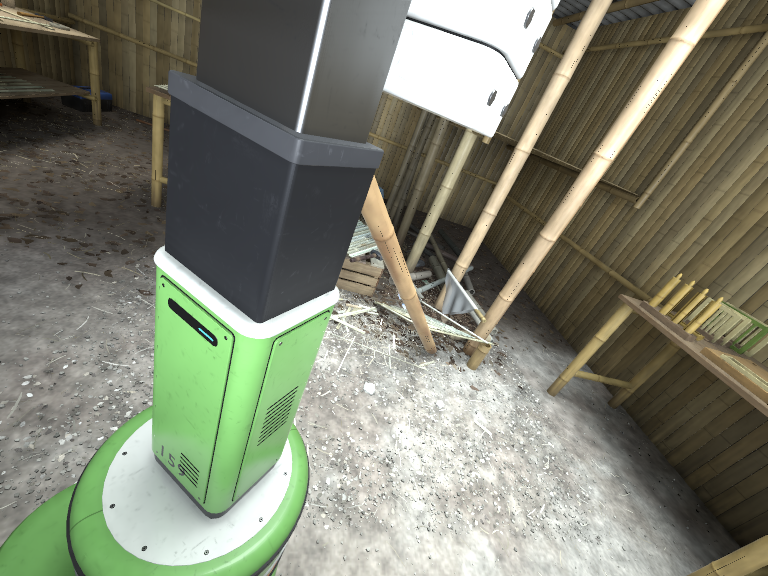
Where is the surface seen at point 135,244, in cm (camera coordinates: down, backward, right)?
(-25.0, -188.6, -142.6)

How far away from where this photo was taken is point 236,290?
35.6 centimetres

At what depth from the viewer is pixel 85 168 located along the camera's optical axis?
239.4 centimetres

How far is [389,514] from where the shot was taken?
1158mm

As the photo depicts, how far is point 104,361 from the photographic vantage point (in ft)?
4.086

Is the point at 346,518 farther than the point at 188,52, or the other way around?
the point at 188,52

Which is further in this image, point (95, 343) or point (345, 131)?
point (95, 343)

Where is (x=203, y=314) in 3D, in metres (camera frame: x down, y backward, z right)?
(0.030, -0.375, -0.206)

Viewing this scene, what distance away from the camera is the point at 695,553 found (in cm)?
149.7

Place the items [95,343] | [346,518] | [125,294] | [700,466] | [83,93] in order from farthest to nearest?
[83,93]
[700,466]
[125,294]
[95,343]
[346,518]

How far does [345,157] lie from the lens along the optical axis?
32.0 centimetres

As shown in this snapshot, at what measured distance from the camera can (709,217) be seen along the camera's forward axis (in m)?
2.106

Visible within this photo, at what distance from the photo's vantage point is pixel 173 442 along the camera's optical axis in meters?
0.520

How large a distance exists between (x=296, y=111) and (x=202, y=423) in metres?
0.418

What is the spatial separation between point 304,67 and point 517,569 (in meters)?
1.569

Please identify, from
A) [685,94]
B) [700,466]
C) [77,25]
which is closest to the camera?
[700,466]

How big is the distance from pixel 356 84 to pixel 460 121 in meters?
0.188

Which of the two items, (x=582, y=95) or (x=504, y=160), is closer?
(x=582, y=95)

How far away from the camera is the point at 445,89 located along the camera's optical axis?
1.411 feet

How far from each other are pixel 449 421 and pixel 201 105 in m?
1.637

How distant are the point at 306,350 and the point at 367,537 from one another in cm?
95.4

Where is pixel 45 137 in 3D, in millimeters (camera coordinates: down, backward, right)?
(-1174, -2566, -2641)

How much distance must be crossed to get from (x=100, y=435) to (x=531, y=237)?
12.589 feet
